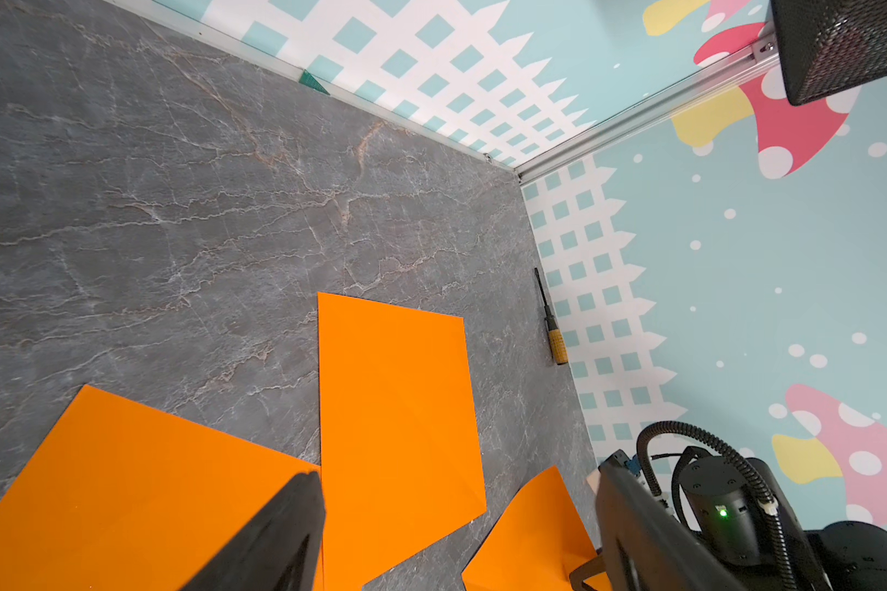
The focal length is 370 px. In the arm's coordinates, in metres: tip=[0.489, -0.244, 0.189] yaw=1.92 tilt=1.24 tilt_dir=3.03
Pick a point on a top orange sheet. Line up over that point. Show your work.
Top orange sheet: pixel (403, 483)
Where the gripper would land: (188, 509)
Gap right in the picture: about 0.152 m
Gap up in the picture: about 0.021 m
Picture right, in the arm's axes = (cos(yaw), sin(yaw)) = (cos(1.92), sin(1.92)) = (-0.342, 0.940)
Picture up, in the arm's axes = (-sin(yaw), cos(yaw)) = (-0.940, -0.342)
Move = gap right * picture right + gap up * picture up = 0.152 * (-0.342, 0.940) + 0.021 * (-0.940, -0.342) = (-0.072, 0.136) m
New position = tip + move = (0.489, -0.244) + (-0.072, 0.136) = (0.417, -0.108) m
Length of the move = sqrt((-0.072)^2 + 0.136^2) = 0.154 m
Lined up already (within 0.02 m)? 0.154 >= 0.02, so no
